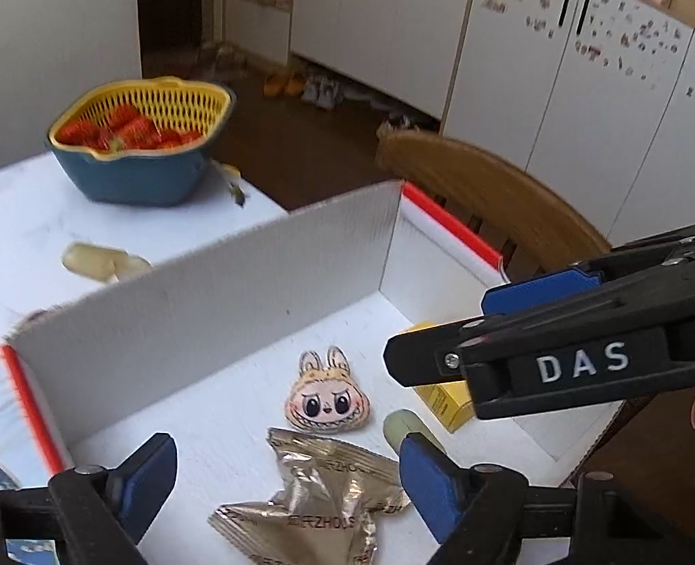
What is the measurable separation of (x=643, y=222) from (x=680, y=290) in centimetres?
181.5

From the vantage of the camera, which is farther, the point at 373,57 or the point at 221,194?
the point at 373,57

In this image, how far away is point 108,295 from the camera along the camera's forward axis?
249 millimetres

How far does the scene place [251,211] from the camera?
49.4 cm

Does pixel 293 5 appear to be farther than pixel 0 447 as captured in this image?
Yes

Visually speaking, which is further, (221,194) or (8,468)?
(221,194)

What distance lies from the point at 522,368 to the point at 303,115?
243.2 centimetres

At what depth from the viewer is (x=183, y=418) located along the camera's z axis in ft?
1.038

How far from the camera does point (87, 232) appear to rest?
43.9cm

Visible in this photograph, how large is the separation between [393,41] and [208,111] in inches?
70.84

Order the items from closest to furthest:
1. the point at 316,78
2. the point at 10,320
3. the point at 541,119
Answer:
the point at 10,320 < the point at 541,119 < the point at 316,78

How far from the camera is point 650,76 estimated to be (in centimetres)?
137.1

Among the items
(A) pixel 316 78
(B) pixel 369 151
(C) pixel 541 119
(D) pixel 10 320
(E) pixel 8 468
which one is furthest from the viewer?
(A) pixel 316 78

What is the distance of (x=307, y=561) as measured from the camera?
0.778 feet

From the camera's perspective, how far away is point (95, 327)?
25.1 cm

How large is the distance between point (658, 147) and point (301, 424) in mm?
1668

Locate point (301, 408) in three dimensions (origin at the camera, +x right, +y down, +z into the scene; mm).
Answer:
(-28, 79, 313)

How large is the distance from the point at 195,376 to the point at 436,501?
0.256 metres

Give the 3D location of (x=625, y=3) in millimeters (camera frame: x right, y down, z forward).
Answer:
(931, -916, 1313)

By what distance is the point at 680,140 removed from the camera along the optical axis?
4.537ft

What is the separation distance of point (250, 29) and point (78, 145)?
263.9 cm

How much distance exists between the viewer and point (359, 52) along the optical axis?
87.95 inches

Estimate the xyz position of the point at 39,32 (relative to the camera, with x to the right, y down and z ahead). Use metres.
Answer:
(-0.714, -0.623, 0.963)
